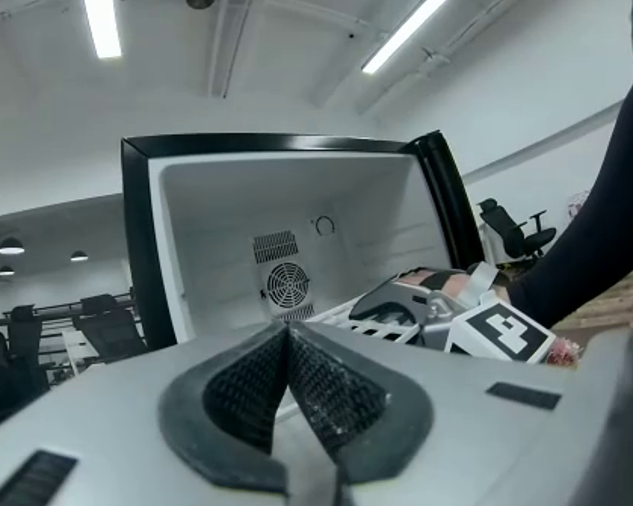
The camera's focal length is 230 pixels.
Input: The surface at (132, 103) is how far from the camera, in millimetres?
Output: Around 1742 millimetres.
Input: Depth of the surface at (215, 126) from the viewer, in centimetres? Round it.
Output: Around 231 centimetres.
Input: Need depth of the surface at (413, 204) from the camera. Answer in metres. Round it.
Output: Around 0.36 metres.
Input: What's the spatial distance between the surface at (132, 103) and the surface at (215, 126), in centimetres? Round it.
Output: Around 107 centimetres.
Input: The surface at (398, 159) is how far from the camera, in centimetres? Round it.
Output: Around 32 centimetres.
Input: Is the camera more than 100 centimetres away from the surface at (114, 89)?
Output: Yes.
